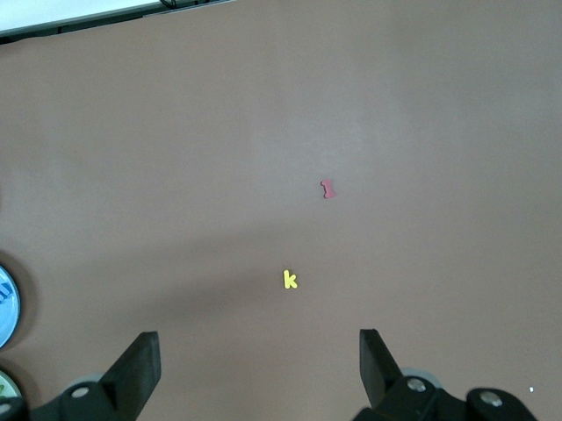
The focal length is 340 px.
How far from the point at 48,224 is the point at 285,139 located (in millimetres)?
448

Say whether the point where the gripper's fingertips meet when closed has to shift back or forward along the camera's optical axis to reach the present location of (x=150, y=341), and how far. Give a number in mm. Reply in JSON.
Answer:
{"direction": "back", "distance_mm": 25}

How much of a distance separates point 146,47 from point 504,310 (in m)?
0.80

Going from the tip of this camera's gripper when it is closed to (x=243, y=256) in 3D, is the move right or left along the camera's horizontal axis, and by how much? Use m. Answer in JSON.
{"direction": "left", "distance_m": 0.059}

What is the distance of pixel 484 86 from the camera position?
597 mm

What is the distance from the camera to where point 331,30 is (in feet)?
1.92

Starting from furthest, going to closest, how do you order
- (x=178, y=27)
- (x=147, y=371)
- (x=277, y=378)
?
(x=277, y=378) → (x=178, y=27) → (x=147, y=371)

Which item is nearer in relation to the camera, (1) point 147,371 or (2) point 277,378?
(1) point 147,371

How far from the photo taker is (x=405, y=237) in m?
0.61

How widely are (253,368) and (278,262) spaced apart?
0.20 metres

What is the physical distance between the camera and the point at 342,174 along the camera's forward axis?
1.978ft

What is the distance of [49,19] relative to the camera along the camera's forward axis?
22.56 inches

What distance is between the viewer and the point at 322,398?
2.074 feet

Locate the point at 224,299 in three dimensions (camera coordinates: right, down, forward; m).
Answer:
(-0.106, 0.159, 0.615)

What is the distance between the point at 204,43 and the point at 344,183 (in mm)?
345

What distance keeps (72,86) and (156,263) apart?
34.1 centimetres

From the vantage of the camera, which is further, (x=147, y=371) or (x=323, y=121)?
(x=323, y=121)

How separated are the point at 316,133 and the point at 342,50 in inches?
5.94

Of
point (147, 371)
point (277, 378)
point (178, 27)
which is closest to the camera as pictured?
point (147, 371)

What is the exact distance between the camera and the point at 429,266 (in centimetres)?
61.8

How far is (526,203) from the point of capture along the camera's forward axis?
613 mm

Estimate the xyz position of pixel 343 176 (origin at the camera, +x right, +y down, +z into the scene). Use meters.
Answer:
(0.108, -0.062, 0.603)

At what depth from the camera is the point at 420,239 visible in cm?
61.4

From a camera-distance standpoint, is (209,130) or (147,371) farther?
(209,130)

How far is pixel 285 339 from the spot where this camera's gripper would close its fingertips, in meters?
0.49

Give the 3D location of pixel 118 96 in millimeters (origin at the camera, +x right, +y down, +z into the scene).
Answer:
(-286, -200, 586)

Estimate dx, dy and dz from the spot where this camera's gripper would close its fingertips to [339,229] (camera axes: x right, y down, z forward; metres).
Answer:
(0.112, -0.028, 0.446)
